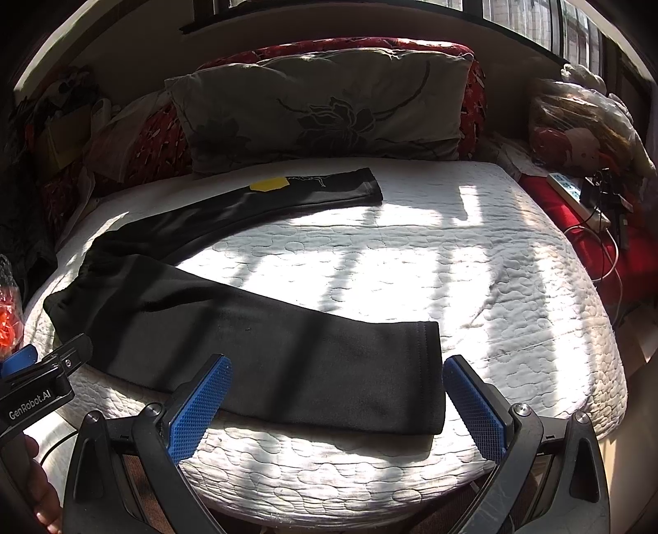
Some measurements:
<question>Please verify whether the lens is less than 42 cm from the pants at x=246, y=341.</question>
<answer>Yes.</answer>
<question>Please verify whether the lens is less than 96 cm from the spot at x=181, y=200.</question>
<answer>Yes.</answer>
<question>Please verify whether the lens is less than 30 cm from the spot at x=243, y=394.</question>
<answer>Yes.</answer>
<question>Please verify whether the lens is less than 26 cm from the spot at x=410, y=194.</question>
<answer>No.</answer>
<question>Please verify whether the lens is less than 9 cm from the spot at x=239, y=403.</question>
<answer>No.</answer>
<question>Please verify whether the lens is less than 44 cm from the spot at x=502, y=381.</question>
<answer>Yes.</answer>
